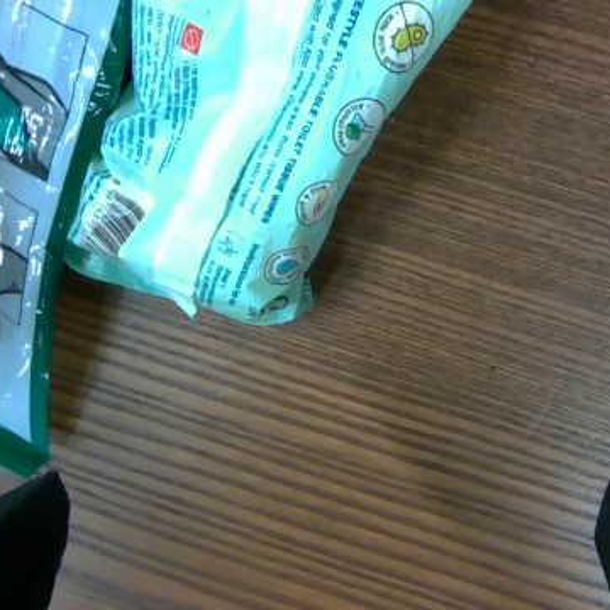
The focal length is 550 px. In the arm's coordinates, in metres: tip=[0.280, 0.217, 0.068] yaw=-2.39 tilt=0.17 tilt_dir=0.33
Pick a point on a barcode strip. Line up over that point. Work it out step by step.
Barcode strip: pixel (109, 227)
Going straight down, the gripper lands at: (373, 327)
Error right in the picture: about -0.067 m
Error up in the picture: about 0.034 m
Picture right, in the arm's axes = (cos(yaw), sin(yaw)) = (cos(-2.39), sin(-2.39)) = (-0.731, -0.683)
Picture up, in the arm's axes = (-sin(yaw), cos(yaw)) = (0.683, -0.731)
Move = error right * picture right + error up * picture up = -0.067 * (-0.731, -0.683) + 0.034 * (0.683, -0.731) = (0.072, 0.021) m
Target = tip + move = (0.280, 0.217) + (0.072, 0.021) = (0.352, 0.238) m
Distance to move = sqrt(0.072^2 + 0.021^2) = 0.075 m
Lined up already (within 0.02 m)? 0.075 >= 0.02, so no
